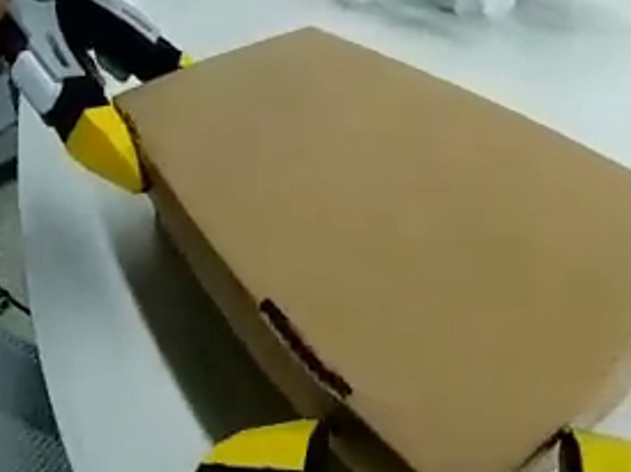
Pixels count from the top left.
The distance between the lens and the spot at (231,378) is 23.3 centimetres.
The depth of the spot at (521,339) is 11.3 centimetres.
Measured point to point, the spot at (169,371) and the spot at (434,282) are 16.4 centimetres apart.
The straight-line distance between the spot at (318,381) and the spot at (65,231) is 29.9 centimetres.
